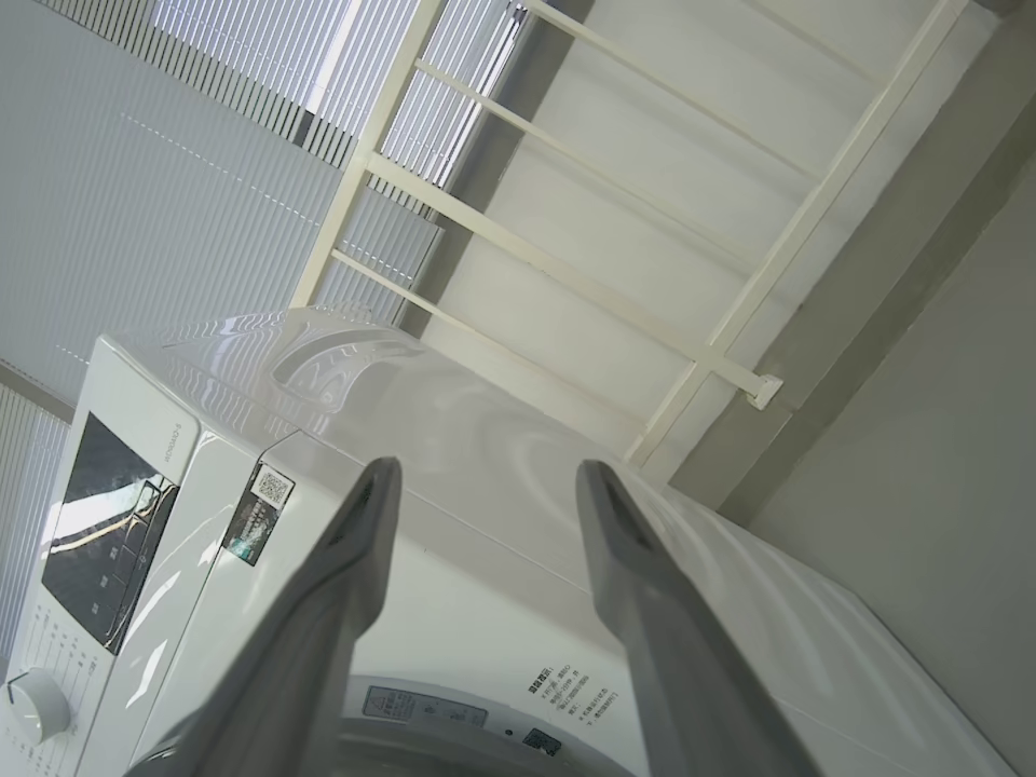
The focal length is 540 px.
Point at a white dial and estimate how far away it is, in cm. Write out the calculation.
Pixel: (30, 694)
Opposite edges: (19, 676), (52, 735)
Apparent size = √((52 − 19)² + (735 − 676)²) = 68 px
Real size ≈ 4.9 cm
Distance from the camera = focal length × real size / apparent size = 540 × 4.9 / 68 = 38.9 cm
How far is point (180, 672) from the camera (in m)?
0.338
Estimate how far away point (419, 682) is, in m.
0.306
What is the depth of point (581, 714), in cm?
29.2
